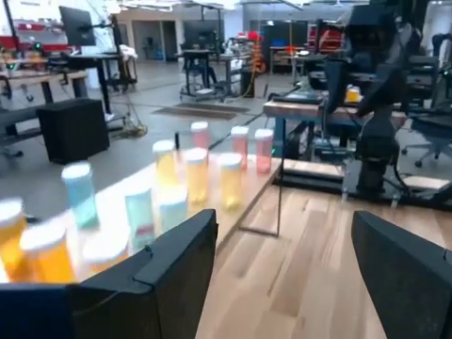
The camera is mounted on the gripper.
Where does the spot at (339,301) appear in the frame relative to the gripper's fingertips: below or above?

below

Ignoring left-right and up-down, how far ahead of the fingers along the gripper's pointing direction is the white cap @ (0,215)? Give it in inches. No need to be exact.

approx. 4in

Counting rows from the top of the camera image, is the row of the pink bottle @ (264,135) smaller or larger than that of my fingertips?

smaller

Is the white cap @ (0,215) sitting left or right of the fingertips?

left

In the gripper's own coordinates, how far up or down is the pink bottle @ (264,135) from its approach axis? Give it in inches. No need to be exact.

2in down

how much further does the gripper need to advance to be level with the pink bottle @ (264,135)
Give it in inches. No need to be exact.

approx. 14in

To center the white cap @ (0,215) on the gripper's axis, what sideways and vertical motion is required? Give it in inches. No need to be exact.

8in left, then 2in down

